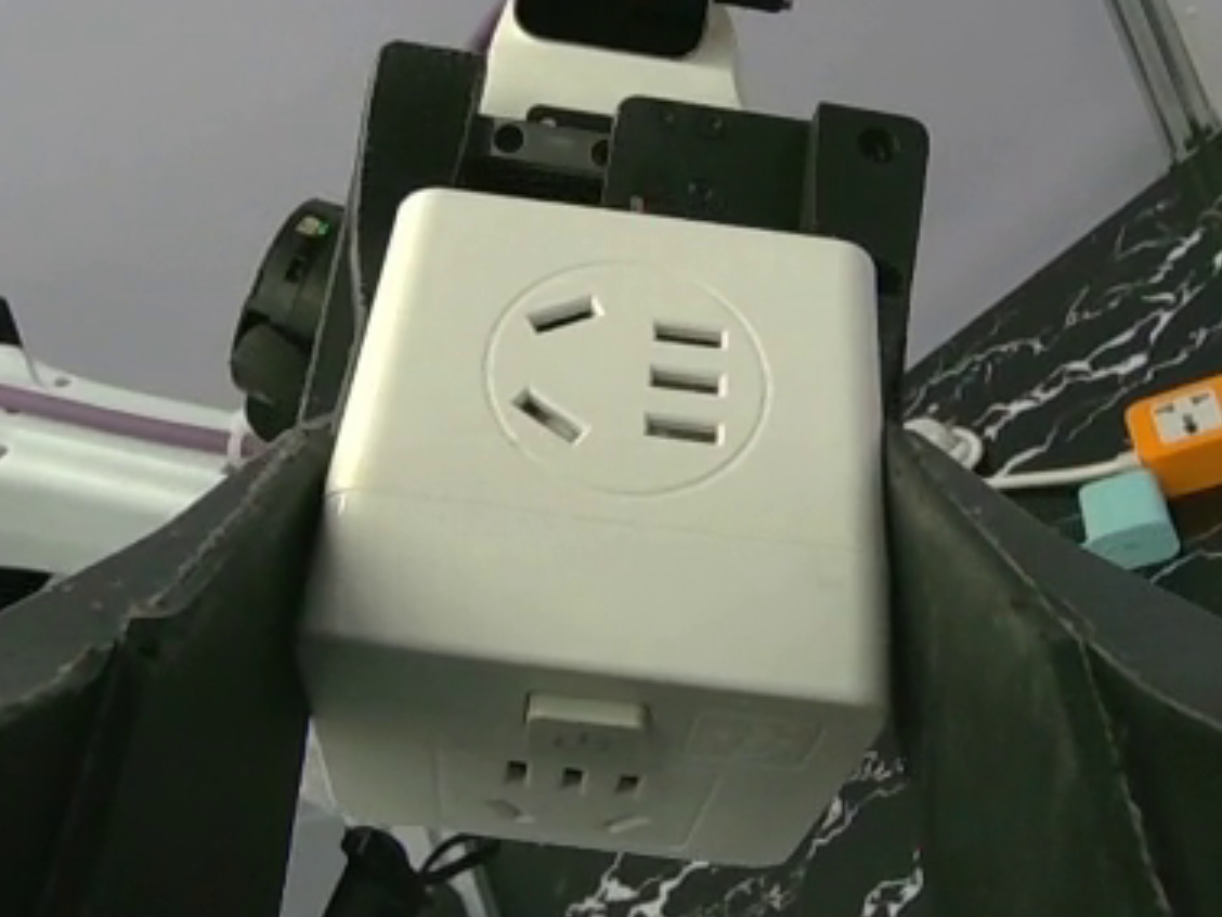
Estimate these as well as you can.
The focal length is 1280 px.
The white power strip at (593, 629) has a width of 56 mm.
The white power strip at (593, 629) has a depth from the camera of 121 mm.
